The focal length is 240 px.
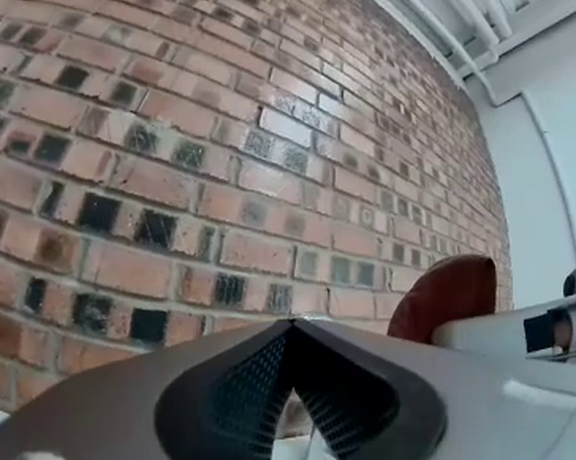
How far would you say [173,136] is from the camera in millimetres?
319

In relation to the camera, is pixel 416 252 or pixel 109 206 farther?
pixel 416 252

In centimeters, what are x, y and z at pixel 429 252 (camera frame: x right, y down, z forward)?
(38.9, 6.6, 60.3)

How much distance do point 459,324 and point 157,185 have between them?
0.355 m

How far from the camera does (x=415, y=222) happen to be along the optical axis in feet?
1.929

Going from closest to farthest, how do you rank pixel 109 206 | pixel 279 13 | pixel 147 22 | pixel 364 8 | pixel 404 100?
pixel 109 206
pixel 147 22
pixel 279 13
pixel 404 100
pixel 364 8

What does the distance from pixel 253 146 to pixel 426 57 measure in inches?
50.87

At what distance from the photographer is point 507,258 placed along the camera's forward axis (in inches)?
41.17

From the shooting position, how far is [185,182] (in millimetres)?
320

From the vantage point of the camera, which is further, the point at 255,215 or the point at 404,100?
the point at 404,100

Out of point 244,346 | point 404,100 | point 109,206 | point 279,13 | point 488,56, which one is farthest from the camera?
point 488,56

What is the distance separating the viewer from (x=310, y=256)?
0.407 metres

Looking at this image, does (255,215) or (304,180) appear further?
(304,180)

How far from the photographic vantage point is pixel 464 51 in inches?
41.98

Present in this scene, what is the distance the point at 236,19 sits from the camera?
0.409 m

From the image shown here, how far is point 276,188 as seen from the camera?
1.290 ft

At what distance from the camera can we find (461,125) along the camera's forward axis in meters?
1.008

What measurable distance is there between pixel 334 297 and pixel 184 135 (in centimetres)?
37.0

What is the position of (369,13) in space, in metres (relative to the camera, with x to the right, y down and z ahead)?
(0.361, -0.938, 0.772)

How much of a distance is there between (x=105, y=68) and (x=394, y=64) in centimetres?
93.2

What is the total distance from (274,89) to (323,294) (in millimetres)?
404

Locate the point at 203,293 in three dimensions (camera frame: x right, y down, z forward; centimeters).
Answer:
(-11.4, 8.7, 31.0)

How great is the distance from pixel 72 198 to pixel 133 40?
11.61 inches
